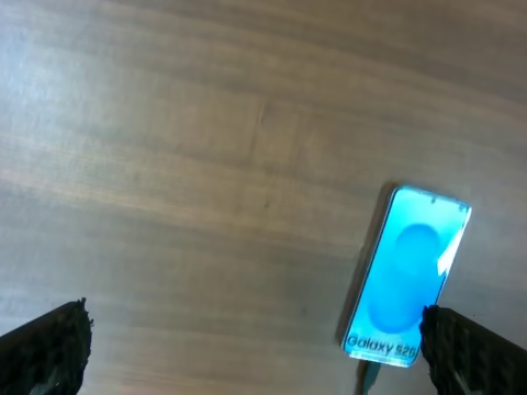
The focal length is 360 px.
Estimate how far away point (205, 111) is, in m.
0.256
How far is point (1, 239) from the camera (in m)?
0.247
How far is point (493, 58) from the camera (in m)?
0.283
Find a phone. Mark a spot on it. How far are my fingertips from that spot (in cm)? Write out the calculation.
Where the fingertips would meet: pixel (259, 324), depth ~ 9.5 cm
Phone: pixel (427, 217), depth ~ 28.5 cm
Forward = object depth - fingertip depth = 28.5 - 9.5 = 19.0 cm
Right of the fingertips ~ 13.3 cm
Down from the fingertips ~ -1.8 cm
Distance = sqrt(forward**2 + right**2 + down**2) = sqrt(19.0**2 + 13.3**2 + (-1.8)**2) = 23.3 cm
